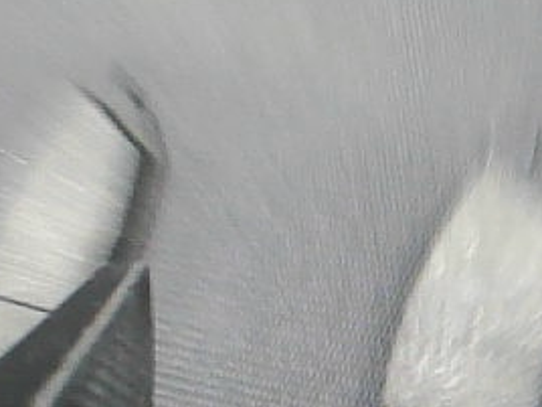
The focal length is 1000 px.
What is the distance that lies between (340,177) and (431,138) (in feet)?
0.081

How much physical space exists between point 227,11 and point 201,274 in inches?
2.72

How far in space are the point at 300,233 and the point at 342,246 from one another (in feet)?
0.038

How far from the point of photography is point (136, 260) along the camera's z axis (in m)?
0.264

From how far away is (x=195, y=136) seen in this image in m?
0.263

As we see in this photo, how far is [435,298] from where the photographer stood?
0.232m

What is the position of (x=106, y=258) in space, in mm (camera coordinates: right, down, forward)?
(-41, 13, 259)

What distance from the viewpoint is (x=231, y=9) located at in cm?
26.4

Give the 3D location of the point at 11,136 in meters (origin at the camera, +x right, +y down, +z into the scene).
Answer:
(-0.071, -0.019, 0.285)

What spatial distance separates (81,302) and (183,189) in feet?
0.505

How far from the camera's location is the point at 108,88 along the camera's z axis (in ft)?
0.904

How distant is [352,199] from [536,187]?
4.5 cm

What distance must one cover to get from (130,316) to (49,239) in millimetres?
162

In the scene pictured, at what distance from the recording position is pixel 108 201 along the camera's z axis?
10.28 inches

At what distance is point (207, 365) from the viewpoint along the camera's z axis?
253mm

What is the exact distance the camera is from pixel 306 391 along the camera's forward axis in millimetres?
242

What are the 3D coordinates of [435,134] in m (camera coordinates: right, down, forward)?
(0.039, -0.016, 0.237)

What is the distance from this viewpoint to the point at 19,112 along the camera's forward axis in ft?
0.936
